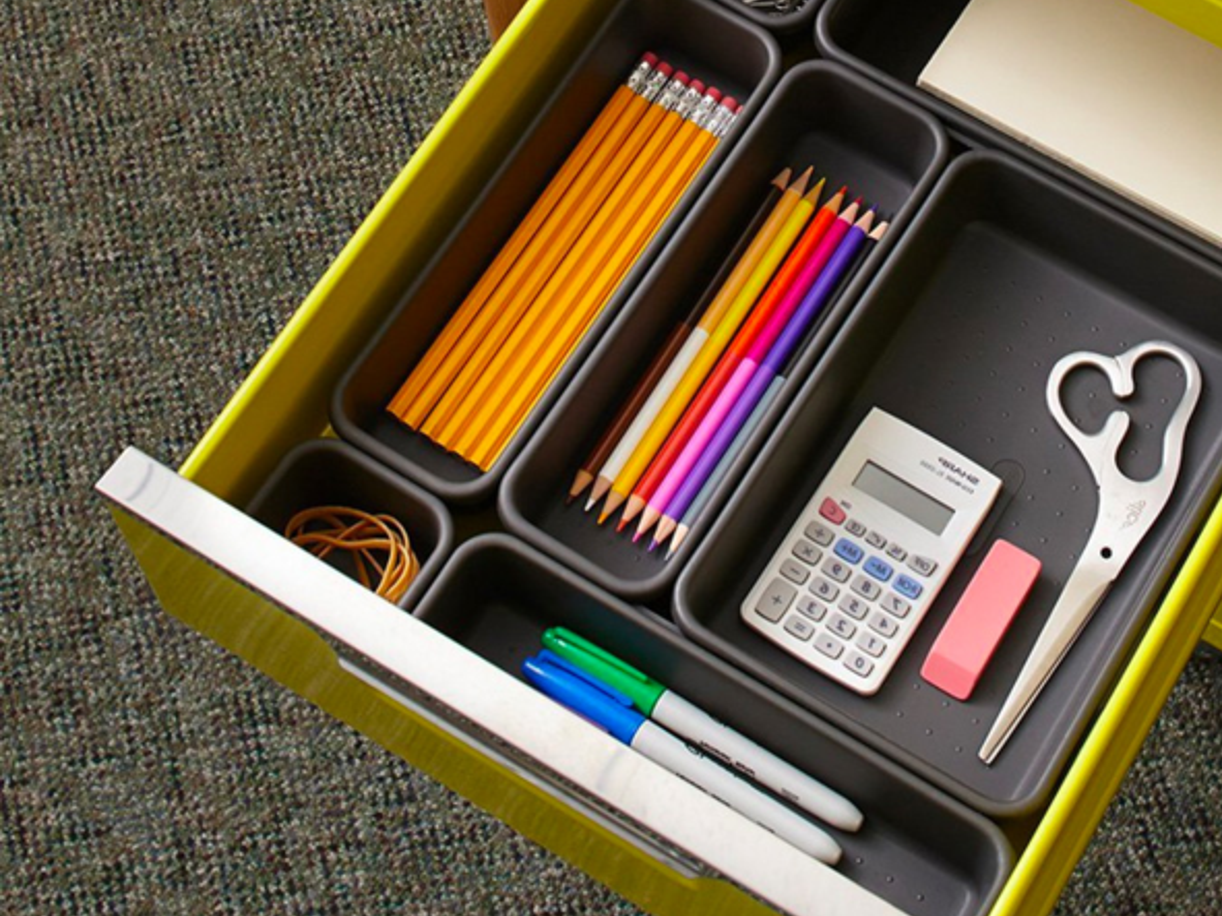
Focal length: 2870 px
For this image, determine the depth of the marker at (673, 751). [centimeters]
109.5 cm
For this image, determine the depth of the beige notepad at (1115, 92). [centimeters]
115.7 cm
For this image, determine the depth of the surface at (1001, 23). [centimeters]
116.8 cm
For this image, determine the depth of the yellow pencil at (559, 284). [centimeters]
115.1 cm
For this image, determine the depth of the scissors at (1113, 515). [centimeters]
113.2 cm
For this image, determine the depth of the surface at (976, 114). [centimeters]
115.8 cm
